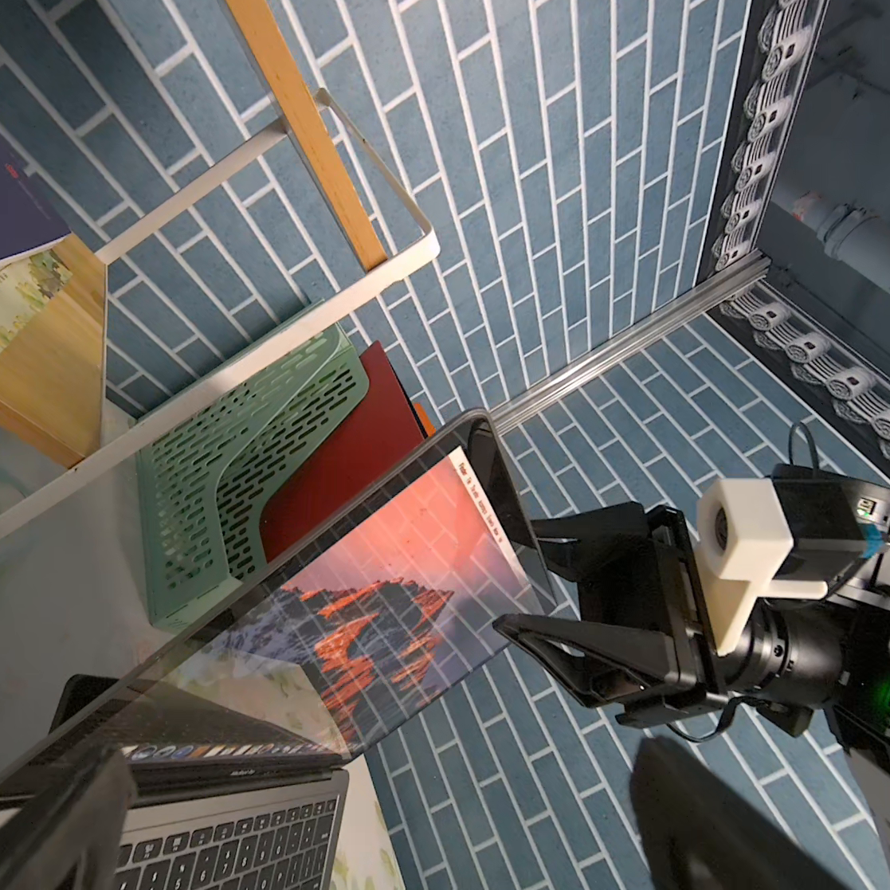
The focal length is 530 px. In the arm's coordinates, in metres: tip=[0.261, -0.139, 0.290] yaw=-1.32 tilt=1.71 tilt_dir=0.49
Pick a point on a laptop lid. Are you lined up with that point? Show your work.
Laptop lid: at (378, 588)
Going straight down, the gripper lands: left of the image
Offset right in the image ≈ 0.030 m
Offset up in the image ≈ 0.138 m
Image right, in the arm's axes = (cos(yaw), sin(yaw)) = (cos(-1.32), sin(-1.32)) = (0.248, -0.969)
Image up, in the arm's axes = (-sin(yaw), cos(yaw)) = (0.969, 0.248)
Move = offset right × image right + offset up × image up = 0.030 × (0.248, -0.969) + 0.138 × (0.969, 0.248) = (0.141, 0.005) m
Target = tip + move = (0.261, -0.139) + (0.141, 0.005) = (0.402, -0.134) m
Length of the move = √(0.141² + 0.005²) = 0.141 m
Lined up (within 0.02 m)? 0.141 ≥ 0.02, so no
